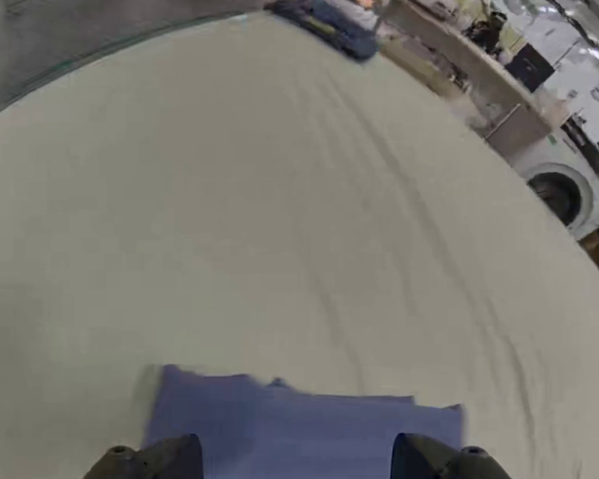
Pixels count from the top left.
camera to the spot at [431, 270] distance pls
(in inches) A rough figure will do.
roughly 15 in

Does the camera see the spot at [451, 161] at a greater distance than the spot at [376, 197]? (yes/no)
yes

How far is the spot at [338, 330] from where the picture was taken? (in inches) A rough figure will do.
roughly 11 in

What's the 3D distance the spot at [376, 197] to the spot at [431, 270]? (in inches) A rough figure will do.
roughly 4 in

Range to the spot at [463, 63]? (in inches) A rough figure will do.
roughly 48 in

